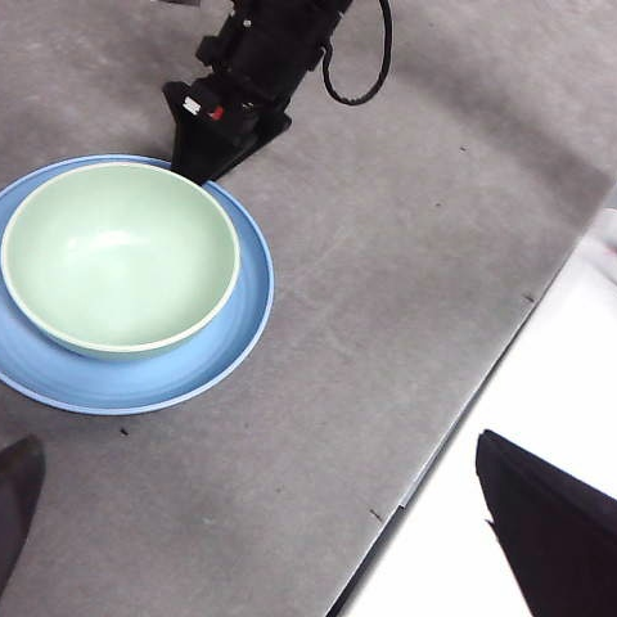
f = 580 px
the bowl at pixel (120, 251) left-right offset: 4 inches left
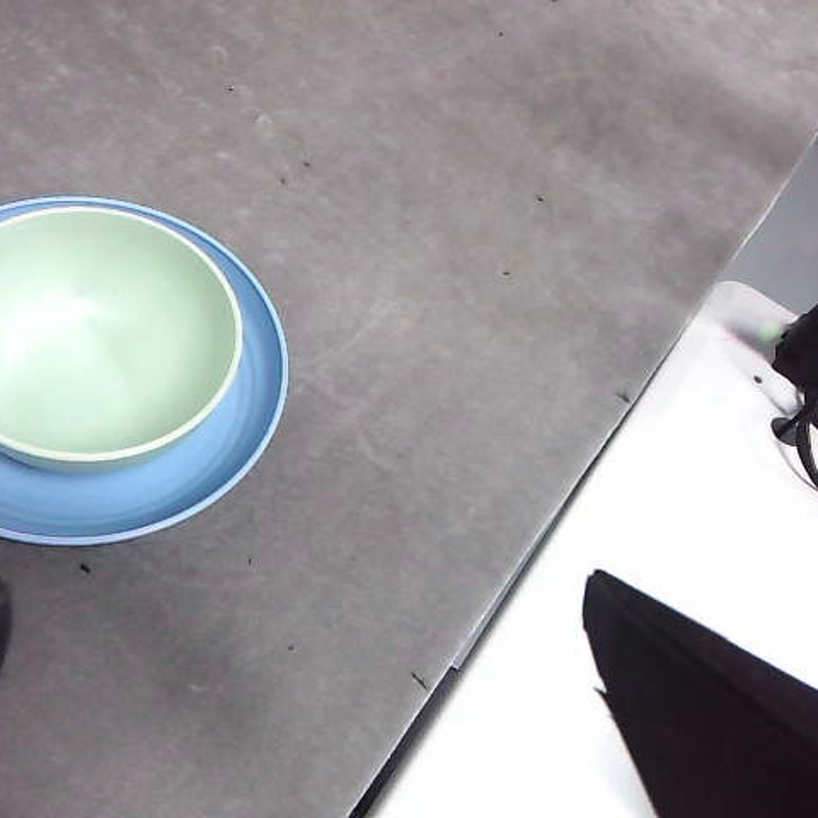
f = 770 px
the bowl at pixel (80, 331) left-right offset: 5 inches left
